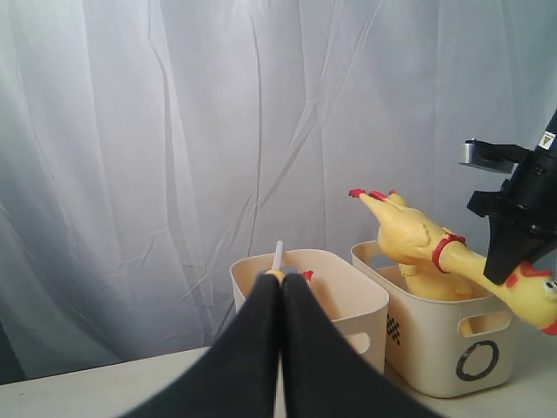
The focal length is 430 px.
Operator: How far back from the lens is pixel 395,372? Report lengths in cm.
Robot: It's about 62.0 centimeters away.
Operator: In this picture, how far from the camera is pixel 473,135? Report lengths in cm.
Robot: It's 89.6 centimeters away.
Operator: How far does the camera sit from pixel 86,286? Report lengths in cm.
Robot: 83.0 centimeters, roughly.
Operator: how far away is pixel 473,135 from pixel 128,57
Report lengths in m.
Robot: It comes to 0.688 meters.
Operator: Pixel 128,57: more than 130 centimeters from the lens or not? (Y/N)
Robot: N
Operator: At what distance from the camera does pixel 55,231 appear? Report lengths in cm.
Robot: About 78.7 centimeters from the camera.
